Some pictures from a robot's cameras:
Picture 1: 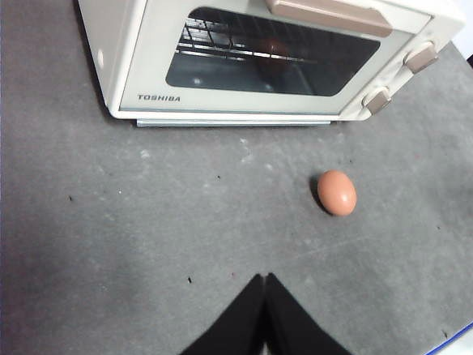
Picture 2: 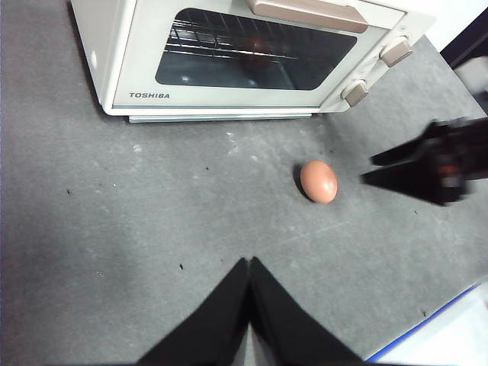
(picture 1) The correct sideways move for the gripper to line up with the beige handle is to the right.
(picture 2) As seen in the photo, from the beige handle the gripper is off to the left.
